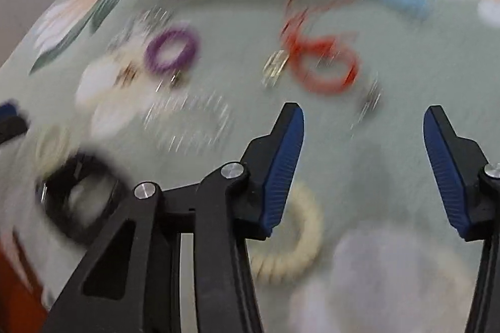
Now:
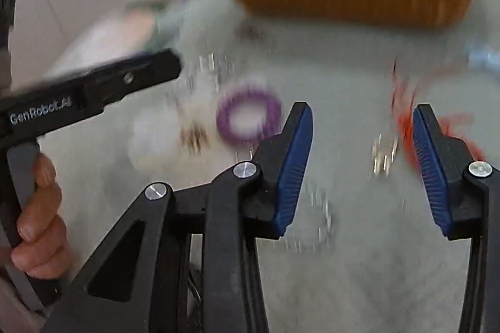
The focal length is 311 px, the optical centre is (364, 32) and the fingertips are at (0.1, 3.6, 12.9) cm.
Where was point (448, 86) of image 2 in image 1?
[340, 12]
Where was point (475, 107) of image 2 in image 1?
[361, 27]
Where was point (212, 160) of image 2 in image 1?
[140, 88]
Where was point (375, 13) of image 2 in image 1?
out of view
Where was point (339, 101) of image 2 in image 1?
[245, 31]
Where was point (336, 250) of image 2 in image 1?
[226, 148]
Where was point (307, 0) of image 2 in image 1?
out of view
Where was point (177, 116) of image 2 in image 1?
[114, 62]
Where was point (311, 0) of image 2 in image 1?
out of view
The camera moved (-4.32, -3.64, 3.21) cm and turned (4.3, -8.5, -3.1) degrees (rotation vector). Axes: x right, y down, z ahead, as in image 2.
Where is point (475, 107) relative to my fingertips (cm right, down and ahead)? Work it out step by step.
Match in image 1: (361, 27)
Lens distortion: too large to triangulate
Depth ~ 19.9 cm
Right of the camera ~ 7.6 cm
Down from the camera ~ 5.2 cm
From the fingertips = (right, down, depth) - fingertips = (7.6, 5.2, 19.9) - (0.1, 3.6, 12.9) = (7.5, 1.6, 7.0) cm
Is that point where the fingertips would close? no
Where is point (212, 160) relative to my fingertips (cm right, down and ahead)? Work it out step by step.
Match in image 1: (140, 88)
Lens distortion: too large to triangulate
Depth ~ 18.0 cm
Right of the camera ~ -10.3 cm
Down from the camera ~ 8.7 cm
From the fingertips = (right, down, depth) - fingertips = (-10.3, 8.7, 18.0) - (0.1, 3.6, 12.9) = (-10.4, 5.1, 5.1) cm
Is that point where the fingertips would close? no
